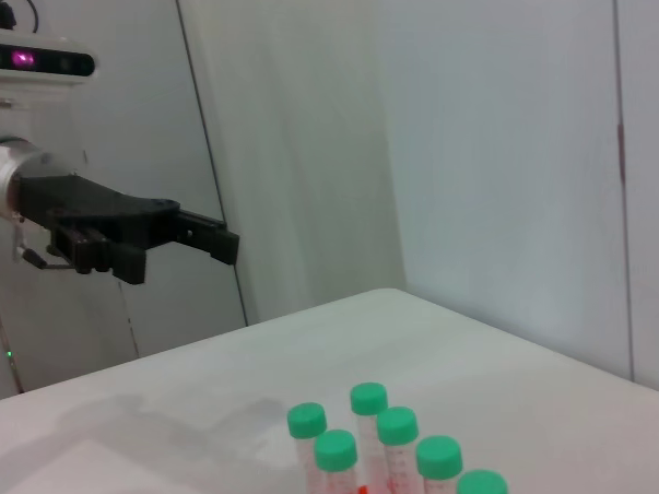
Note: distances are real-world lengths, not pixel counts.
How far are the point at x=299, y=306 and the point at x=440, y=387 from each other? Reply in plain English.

The straight-line distance between the point at x=299, y=306 and the point at x=440, y=387 is 44.4 in.

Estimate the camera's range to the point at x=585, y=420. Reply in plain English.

The range from the camera to the point at x=585, y=420 is 21.5 in.

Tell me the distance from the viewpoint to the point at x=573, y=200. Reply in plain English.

The camera's distance to the point at x=573, y=200 comes out to 24.3 in.

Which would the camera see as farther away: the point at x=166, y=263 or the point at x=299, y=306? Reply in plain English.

Of the point at x=166, y=263 and the point at x=299, y=306, the camera is farther from the point at x=166, y=263.

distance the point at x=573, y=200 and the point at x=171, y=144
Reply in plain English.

distance from the point at x=573, y=200 to the point at x=171, y=144 is roughly 63.9 in

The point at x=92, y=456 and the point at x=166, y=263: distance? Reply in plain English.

Measured point to point, the point at x=92, y=456 and the point at x=166, y=263 are 63.5 in apart.

